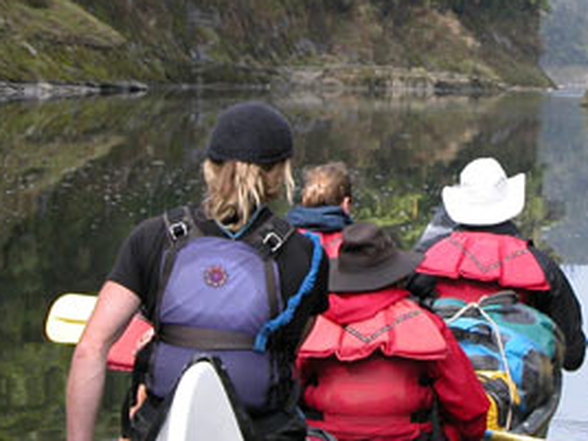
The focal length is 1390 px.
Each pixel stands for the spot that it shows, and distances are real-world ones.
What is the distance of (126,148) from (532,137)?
1244cm

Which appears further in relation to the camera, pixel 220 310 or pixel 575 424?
pixel 575 424

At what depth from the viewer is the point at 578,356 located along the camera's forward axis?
7742 millimetres

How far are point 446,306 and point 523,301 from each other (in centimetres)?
45

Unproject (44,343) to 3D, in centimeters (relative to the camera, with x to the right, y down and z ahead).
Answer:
(-177, 87, 995)

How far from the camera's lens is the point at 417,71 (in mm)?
76581

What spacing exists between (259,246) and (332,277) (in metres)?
0.91

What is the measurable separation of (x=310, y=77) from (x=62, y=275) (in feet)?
188

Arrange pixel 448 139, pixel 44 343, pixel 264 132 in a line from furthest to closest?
1. pixel 448 139
2. pixel 44 343
3. pixel 264 132

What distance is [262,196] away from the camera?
456 centimetres

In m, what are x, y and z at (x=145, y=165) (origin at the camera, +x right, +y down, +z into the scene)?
(-2.29, -0.85, 21.58)

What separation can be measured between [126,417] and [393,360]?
1145 millimetres

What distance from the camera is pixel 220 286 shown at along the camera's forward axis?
14.7ft

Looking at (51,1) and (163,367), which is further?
(51,1)

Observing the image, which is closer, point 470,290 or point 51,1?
point 470,290

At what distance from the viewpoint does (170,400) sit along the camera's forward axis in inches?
174

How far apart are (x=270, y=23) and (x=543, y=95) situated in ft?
56.6

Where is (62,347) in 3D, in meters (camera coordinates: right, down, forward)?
(-1.64, 0.90, 9.89)

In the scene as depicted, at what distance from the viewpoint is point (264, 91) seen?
59609 mm

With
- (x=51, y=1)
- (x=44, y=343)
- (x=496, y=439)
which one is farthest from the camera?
(x=51, y=1)

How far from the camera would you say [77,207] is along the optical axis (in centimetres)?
1665

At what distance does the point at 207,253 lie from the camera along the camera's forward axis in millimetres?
4474

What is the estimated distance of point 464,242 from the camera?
294 inches
